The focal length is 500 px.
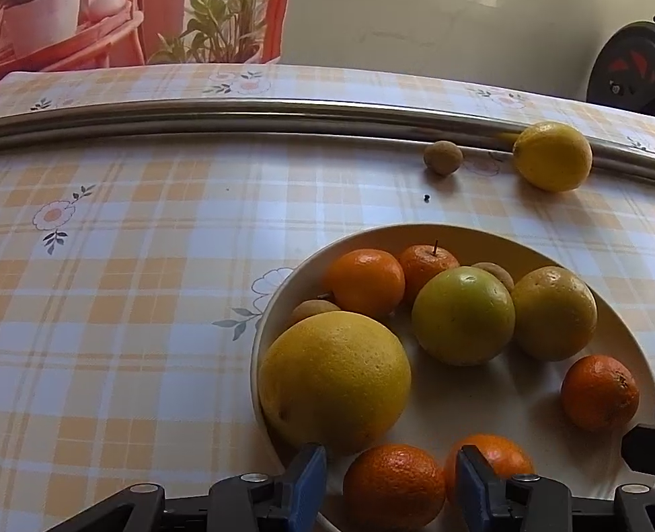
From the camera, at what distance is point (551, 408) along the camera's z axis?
0.733 ft

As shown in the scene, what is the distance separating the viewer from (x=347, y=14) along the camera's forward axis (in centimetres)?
132.4

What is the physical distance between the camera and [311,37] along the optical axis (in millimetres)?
1361

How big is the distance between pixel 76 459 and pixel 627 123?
0.647 m

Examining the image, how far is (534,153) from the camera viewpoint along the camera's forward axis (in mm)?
352

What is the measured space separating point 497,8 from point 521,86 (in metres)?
0.294

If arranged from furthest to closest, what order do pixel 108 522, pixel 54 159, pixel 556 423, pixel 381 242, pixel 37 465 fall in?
pixel 54 159
pixel 381 242
pixel 556 423
pixel 37 465
pixel 108 522

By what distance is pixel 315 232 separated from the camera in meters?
0.311

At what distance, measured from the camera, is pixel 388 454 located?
167mm

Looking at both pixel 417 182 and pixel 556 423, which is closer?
pixel 556 423

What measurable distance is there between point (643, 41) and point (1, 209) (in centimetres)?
146.2

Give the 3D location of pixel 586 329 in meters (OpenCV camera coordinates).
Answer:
(0.126, 0.029, 0.222)

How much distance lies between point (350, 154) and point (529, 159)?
13.6cm

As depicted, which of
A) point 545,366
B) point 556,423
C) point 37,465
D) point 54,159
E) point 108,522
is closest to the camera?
point 108,522

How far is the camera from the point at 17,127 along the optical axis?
35.8cm

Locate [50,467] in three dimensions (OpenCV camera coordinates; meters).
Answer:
(-0.126, 0.083, 0.187)

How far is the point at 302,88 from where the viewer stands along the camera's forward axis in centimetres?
46.9

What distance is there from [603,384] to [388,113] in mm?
265

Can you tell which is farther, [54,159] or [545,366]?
[54,159]

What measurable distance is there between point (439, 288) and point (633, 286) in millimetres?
184

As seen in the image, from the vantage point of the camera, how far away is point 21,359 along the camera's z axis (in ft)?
0.742

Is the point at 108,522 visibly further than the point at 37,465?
No

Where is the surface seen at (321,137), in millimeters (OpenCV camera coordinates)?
(-7, -103, 396)
